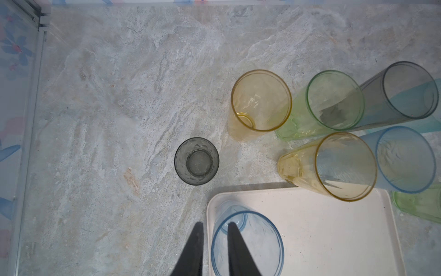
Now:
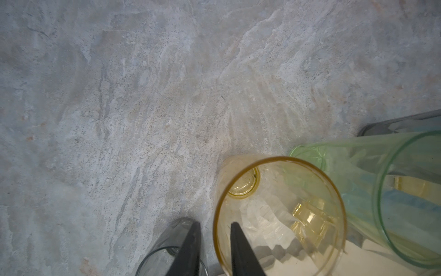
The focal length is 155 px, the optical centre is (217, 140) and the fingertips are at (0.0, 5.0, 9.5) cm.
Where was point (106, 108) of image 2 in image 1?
[162, 75]
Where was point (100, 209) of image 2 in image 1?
[146, 136]
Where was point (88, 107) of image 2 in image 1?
[151, 72]
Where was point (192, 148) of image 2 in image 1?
[212, 106]
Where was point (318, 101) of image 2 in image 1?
[296, 89]
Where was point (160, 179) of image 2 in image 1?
[189, 122]
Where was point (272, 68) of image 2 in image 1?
[267, 66]
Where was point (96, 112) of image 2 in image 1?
[156, 76]
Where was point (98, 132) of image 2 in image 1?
[155, 88]
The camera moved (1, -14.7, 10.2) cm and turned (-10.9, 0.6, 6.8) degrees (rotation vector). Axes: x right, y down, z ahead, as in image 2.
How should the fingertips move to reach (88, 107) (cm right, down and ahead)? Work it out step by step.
Same point in image 1: (151, 72)
Lens distortion: small, but non-square pixels can throw off triangulation
Estimated depth ≈ 22.3 cm
Right of the camera ≈ -18.6 cm
Down from the camera ≈ -4.5 cm
Offset = (right, down, depth) - fingertips = (-18.6, -4.5, 22.3) - (0.0, 5.0, 9.5) = (-18.6, -9.5, 12.8) cm
Would the fingertips close on that exact spot? no
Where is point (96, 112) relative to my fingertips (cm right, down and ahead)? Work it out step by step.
Same point in image 1: (156, 76)
Lens distortion: small, but non-square pixels can throw off triangulation
Estimated depth ≈ 22.4 cm
Right of the camera ≈ -17.5 cm
Down from the camera ≈ -3.8 cm
Offset = (right, down, depth) - fingertips = (-17.5, -3.8, 22.4) - (0.0, 5.0, 9.5) = (-17.5, -8.8, 12.9) cm
Would the fingertips close on that exact spot? no
